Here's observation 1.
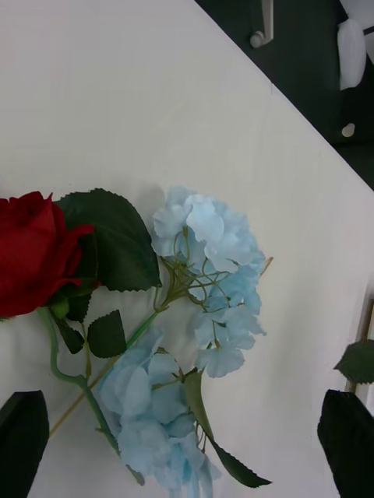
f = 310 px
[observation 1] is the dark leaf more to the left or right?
Left
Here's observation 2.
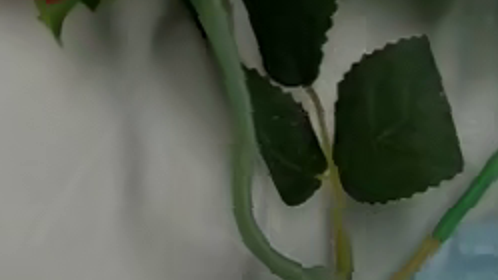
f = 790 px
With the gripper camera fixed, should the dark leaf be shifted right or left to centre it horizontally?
Left
